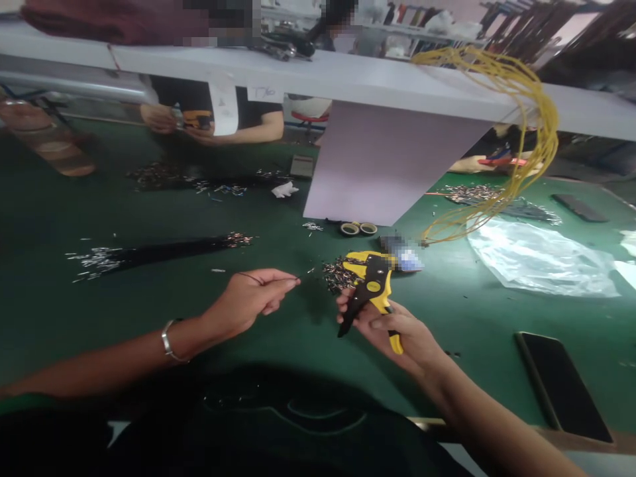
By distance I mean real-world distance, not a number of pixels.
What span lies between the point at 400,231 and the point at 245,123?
663 mm

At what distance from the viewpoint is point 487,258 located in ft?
1.799

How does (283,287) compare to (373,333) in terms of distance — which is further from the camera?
(373,333)

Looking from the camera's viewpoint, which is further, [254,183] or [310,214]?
[254,183]

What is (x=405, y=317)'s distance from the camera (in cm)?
26.8

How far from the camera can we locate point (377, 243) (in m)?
0.523

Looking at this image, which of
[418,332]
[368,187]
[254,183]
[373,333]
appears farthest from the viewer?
[254,183]

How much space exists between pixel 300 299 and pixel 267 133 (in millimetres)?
716

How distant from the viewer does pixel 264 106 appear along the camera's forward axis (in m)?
0.743

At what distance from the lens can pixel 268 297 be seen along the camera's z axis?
0.253 meters

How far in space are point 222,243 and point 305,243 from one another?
18.5 centimetres

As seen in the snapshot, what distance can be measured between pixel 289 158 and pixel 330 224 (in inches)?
15.25

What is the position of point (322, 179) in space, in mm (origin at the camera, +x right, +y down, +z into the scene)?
(7, -153, 422)

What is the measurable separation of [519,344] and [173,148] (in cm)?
106.4

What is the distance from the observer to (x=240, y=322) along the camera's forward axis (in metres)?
0.235

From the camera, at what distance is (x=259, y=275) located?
0.269 metres

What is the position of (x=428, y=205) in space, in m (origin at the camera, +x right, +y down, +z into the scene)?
(0.333, -0.131, 0.680)

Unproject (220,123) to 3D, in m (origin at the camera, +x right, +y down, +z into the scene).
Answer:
(-0.103, -0.160, 0.215)

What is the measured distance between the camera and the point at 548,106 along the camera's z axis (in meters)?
0.216

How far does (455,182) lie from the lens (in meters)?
0.791

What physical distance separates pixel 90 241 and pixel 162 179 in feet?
0.906

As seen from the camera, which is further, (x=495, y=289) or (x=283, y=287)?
(x=495, y=289)

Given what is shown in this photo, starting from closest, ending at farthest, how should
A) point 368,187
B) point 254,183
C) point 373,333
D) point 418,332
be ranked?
point 418,332 < point 373,333 < point 368,187 < point 254,183
